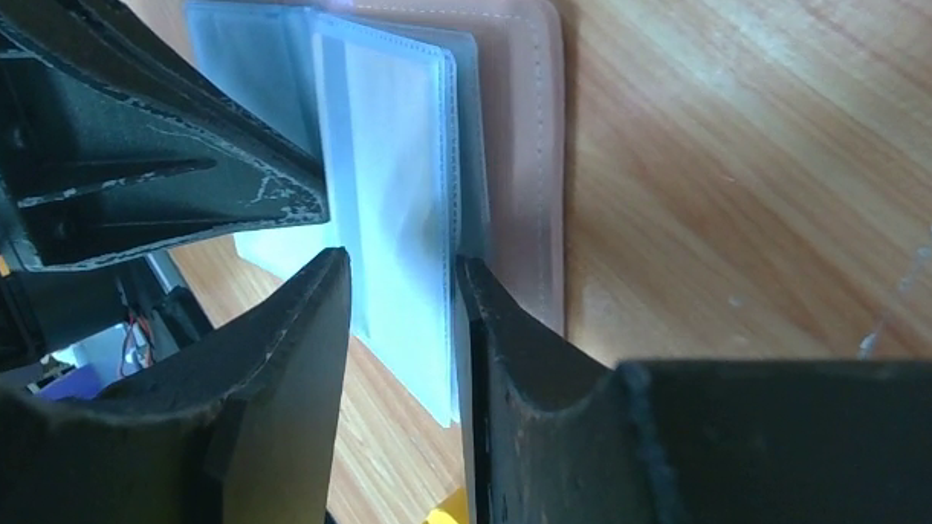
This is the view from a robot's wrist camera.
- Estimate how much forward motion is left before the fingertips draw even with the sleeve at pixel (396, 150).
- 21 mm.
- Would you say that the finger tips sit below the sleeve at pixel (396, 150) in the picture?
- Yes.
